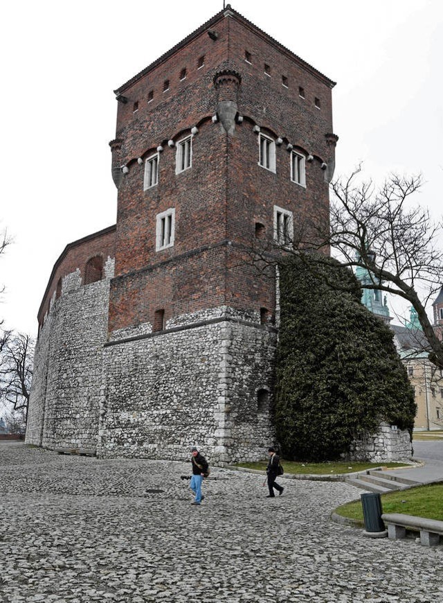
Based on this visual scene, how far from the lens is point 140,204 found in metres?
26.0

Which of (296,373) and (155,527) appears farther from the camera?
(296,373)

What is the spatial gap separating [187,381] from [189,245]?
573 centimetres

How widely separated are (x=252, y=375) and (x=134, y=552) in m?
13.7

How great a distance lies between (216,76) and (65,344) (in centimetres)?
1596

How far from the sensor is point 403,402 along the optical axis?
66.6 ft

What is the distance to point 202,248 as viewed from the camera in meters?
22.0

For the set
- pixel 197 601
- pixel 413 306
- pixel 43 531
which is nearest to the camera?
pixel 197 601

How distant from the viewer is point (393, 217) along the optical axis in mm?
14266

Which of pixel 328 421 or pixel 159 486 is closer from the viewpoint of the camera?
pixel 159 486

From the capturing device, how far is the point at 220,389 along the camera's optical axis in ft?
64.3

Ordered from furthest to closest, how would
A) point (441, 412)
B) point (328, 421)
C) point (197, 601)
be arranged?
1. point (441, 412)
2. point (328, 421)
3. point (197, 601)

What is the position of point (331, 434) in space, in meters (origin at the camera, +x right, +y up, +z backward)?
(3.87, -4.64, -19.08)

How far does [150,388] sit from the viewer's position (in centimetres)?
2231

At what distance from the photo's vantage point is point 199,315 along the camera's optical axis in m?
21.3

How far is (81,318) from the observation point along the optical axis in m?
29.0

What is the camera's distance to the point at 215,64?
2375 cm

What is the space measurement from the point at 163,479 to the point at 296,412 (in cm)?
609

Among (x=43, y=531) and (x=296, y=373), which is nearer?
(x=43, y=531)

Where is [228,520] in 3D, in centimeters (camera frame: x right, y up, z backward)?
(13, -399, -991)

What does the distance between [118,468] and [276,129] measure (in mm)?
15972

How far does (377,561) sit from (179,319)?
1565cm

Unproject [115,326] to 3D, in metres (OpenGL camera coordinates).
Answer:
(-4.96, -1.15, -25.44)
